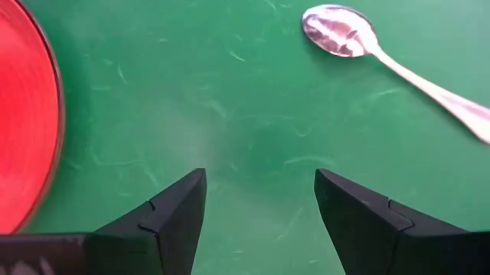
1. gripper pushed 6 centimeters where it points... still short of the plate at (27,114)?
yes
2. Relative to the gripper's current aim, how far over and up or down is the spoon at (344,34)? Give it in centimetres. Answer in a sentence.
The alignment correction needed for the spoon at (344,34) in the end effector's frame is 7.1 centimeters to the right and 6.3 centimeters up.
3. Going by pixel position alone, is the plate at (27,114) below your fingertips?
No.
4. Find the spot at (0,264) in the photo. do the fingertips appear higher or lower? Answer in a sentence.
The fingertips are higher in the photo.
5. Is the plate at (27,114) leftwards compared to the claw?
yes
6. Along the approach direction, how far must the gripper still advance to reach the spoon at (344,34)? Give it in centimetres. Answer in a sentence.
Along the gripper's pointing direction, the spoon at (344,34) lies ahead of the fingertips by 12.2 centimeters.
